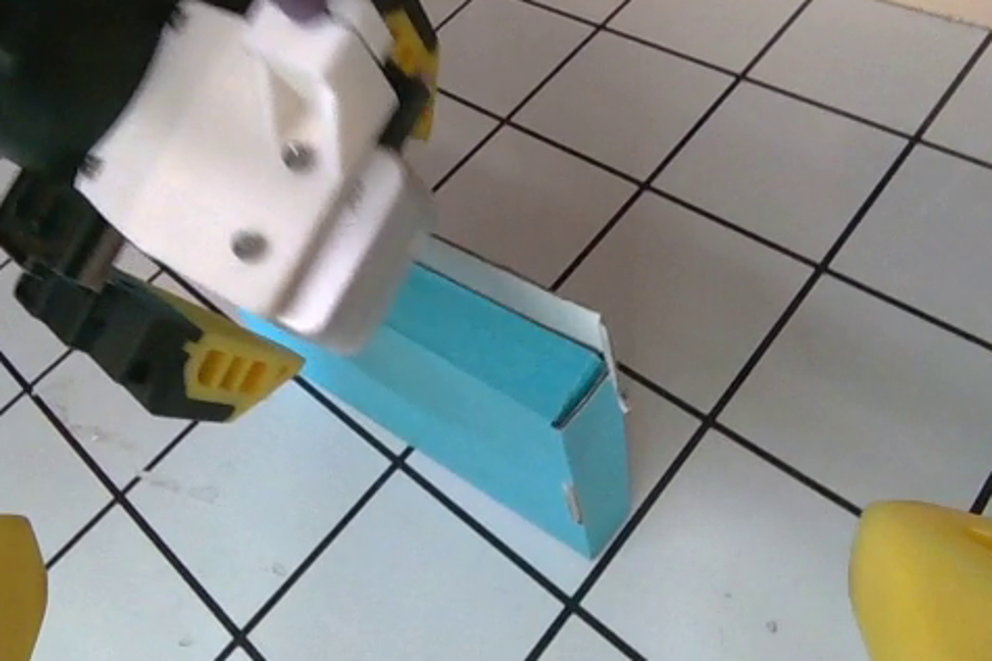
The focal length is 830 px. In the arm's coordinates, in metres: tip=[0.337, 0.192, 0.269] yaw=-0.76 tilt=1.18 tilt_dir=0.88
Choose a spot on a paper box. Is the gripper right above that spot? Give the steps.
Paper box: pixel (488, 378)
Going straight down, the gripper lands: below the image
Offset right in the image: about -0.007 m
Offset up in the image: about 0.100 m
Image right, in the arm's axes = (cos(yaw), sin(yaw)) = (cos(-0.76), sin(-0.76)) = (0.725, -0.689)
Image up, in the arm's axes = (-sin(yaw), cos(yaw)) = (0.689, 0.725)
Move = offset right * image right + offset up * image up = -0.007 * (0.725, -0.689) + 0.100 * (0.689, 0.725) = (0.064, 0.077) m
Goal = tip + move = (0.337, 0.192) + (0.064, 0.077) = (0.401, 0.269) m
Distance to move = sqrt(0.064^2 + 0.077^2) = 0.100 m
Lined up (within 0.02 m)? 0.100 >= 0.02, so no
